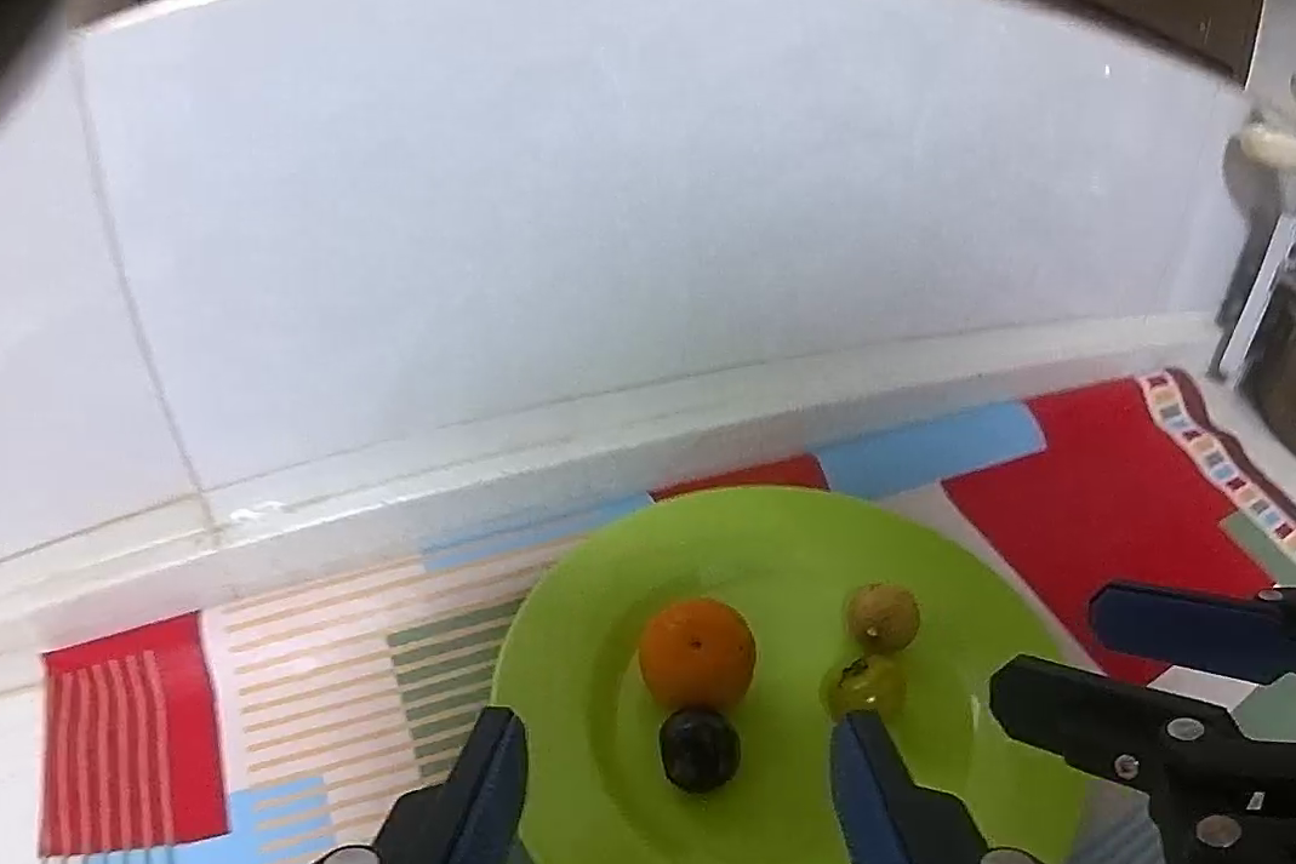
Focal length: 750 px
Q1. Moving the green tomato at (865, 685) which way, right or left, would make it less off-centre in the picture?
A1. left

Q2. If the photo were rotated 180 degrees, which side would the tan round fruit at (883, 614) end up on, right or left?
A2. left

